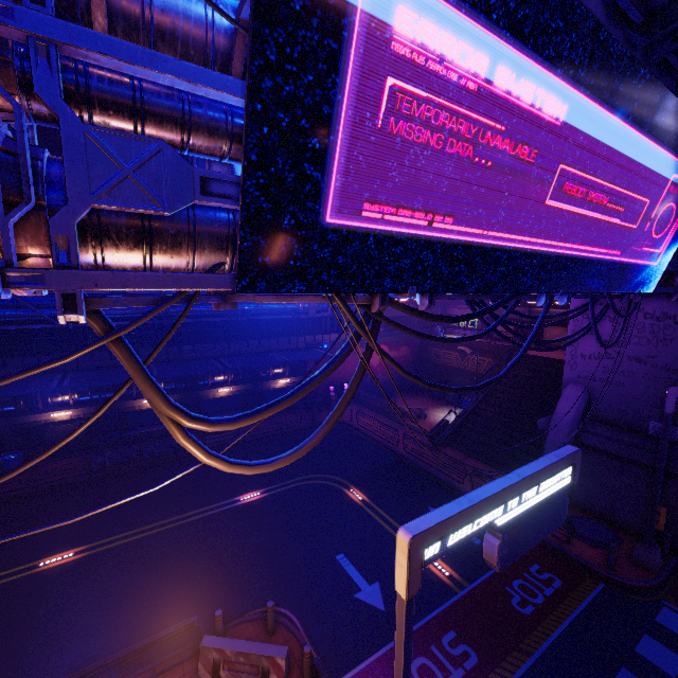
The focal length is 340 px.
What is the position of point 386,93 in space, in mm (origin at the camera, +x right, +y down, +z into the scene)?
(552, -2871, 3969)

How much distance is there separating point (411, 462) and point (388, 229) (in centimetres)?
1964

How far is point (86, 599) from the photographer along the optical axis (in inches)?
475

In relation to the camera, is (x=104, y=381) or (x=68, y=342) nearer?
(x=104, y=381)

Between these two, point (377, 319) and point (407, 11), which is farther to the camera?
point (377, 319)

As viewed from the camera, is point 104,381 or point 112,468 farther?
point 112,468

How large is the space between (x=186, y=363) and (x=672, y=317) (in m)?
25.9

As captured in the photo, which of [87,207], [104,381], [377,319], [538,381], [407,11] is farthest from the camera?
[538,381]

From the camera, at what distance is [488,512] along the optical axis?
5.91 m

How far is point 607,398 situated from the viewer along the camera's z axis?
1602cm

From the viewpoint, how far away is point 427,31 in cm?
391

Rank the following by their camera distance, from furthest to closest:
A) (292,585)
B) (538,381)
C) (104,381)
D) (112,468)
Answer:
(538,381) → (112,468) → (104,381) → (292,585)

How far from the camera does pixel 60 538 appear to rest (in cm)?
1498

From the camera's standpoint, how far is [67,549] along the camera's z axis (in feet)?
47.1

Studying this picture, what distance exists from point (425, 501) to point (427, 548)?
14.1 metres

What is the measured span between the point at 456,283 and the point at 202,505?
56.7 feet

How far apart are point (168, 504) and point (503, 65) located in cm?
2079

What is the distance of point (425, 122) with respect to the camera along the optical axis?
4391 millimetres

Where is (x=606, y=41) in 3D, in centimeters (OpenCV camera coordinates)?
(429, -477, 544)

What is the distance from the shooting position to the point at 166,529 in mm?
15609

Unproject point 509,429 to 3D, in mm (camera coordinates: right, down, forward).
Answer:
(11324, 6033, 22578)

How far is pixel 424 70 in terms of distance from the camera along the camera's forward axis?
409 centimetres

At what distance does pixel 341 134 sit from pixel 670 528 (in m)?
20.0
